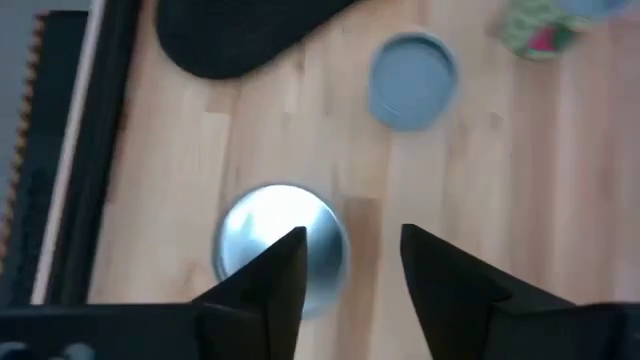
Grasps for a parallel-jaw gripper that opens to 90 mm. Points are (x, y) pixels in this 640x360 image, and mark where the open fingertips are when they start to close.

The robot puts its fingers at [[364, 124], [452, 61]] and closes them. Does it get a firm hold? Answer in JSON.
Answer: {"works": true}

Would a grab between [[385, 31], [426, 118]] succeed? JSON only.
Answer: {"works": false, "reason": "finger_hits_object"}

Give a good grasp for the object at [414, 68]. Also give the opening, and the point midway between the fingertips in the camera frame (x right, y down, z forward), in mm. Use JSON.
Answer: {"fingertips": [[358, 68], [456, 112]], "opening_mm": 85, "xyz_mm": [66, -74, 255]}

